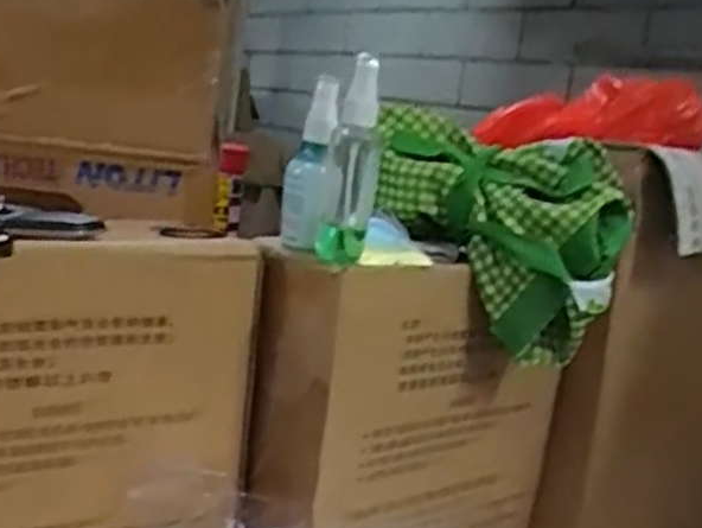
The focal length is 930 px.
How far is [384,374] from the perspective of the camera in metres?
0.655

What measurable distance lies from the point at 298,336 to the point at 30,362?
17.9 cm

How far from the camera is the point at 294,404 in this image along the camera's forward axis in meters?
0.659

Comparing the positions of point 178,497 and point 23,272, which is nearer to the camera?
point 23,272

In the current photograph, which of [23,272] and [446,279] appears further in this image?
[446,279]

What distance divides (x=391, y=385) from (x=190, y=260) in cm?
17.3

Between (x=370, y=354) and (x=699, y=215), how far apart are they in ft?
1.039

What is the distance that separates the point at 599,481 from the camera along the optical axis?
2.652 feet

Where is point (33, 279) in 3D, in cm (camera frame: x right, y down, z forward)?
(-19.0, 0.9, 54.9)

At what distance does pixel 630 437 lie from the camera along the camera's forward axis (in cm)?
83.3

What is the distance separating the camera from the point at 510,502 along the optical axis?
0.792 meters

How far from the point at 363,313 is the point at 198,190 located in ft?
0.909

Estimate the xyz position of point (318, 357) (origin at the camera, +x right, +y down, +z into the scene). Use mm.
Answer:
(-22, 64, 627)

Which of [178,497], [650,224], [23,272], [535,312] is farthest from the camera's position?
[650,224]

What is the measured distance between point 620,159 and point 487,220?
0.471 ft

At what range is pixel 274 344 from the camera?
0.651 meters

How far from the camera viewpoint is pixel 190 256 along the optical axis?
0.601 metres

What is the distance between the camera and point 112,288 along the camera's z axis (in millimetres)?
576

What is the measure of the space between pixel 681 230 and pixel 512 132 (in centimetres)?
18.0

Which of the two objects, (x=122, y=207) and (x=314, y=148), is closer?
(x=314, y=148)

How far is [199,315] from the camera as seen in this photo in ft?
2.013

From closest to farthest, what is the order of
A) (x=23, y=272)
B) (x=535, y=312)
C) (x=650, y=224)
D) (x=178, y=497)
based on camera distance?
(x=23, y=272)
(x=178, y=497)
(x=535, y=312)
(x=650, y=224)

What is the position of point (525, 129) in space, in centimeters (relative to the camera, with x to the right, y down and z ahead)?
(15.8, -12.1, 85.4)
